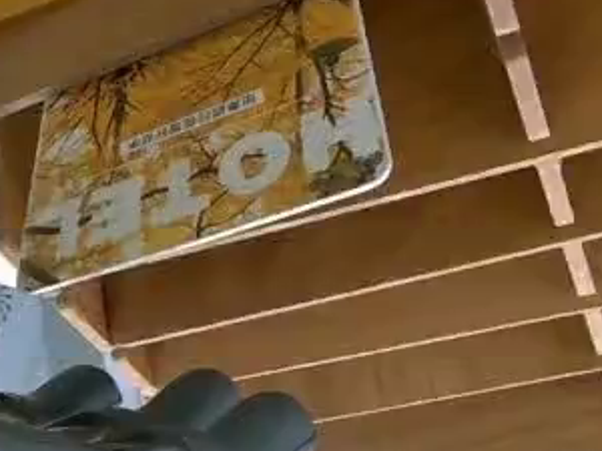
Operator: What's the depth to the spot at pixel (225, 191) (m)?
Robot: Around 0.115 m
Operator: Could you work out the distance between the spot at pixel (217, 157) and the spot at pixel (225, 191) (m)?
Robot: Around 0.006 m
Operator: How far does the spot at pixel (336, 261) sit from the spot at pixel (310, 119) (m)?
Robot: Around 0.082 m
Operator: Is the spot at pixel (217, 157) or is the spot at pixel (265, 289) the farther one from the camera?
Robot: The spot at pixel (265, 289)
Operator: Please report the distance between the lens and the spot at pixel (310, 119). In m, please.
Robot: Around 0.117 m
Operator: Which of these two is further from the camera: the spot at pixel (336, 261), the spot at pixel (556, 361)?
Robot: The spot at pixel (556, 361)
Operator: Give me the depth of the spot at pixel (472, 85). In m, please.
Robot: Around 0.172 m
Operator: what's the real distance the spot at pixel (472, 85) to the spot at pixel (556, 361)
In m, please.
Robot: Around 0.084 m
